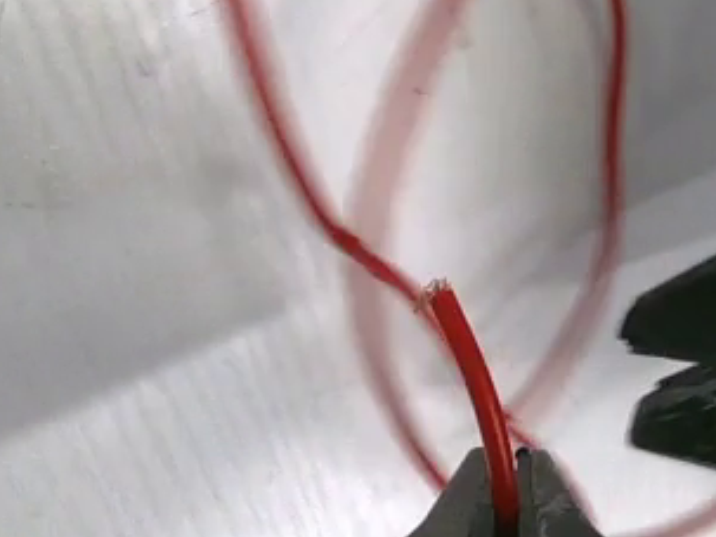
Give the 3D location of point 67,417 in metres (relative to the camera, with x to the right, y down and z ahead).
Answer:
(-0.048, 0.025, 0.164)

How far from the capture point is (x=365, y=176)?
0.174 m

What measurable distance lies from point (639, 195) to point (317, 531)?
0.334 ft

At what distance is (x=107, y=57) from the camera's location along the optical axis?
15.0cm

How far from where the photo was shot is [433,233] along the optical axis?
0.184m

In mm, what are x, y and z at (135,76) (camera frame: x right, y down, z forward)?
(-33, -29, 153)

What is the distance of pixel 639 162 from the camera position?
20.2cm

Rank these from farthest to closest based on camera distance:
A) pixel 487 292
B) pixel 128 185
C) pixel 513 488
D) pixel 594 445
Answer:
pixel 594 445 > pixel 487 292 > pixel 128 185 > pixel 513 488

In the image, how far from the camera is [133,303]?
163 millimetres

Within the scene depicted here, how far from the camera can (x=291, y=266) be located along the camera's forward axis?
0.173 m

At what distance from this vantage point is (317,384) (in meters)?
0.183

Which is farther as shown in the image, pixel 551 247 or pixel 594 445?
pixel 594 445

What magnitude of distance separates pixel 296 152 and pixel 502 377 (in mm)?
70

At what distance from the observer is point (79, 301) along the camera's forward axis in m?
0.159

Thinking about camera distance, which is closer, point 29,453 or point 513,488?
point 513,488

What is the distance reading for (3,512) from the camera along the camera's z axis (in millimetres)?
164

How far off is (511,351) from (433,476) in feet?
0.107

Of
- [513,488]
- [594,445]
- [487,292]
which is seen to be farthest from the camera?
[594,445]

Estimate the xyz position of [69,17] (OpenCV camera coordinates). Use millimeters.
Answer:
(-41, -36, 147)

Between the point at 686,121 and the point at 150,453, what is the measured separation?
133 mm

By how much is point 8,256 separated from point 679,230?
14.2 cm

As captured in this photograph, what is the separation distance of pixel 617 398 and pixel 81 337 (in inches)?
4.95

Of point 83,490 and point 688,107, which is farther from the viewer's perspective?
point 688,107
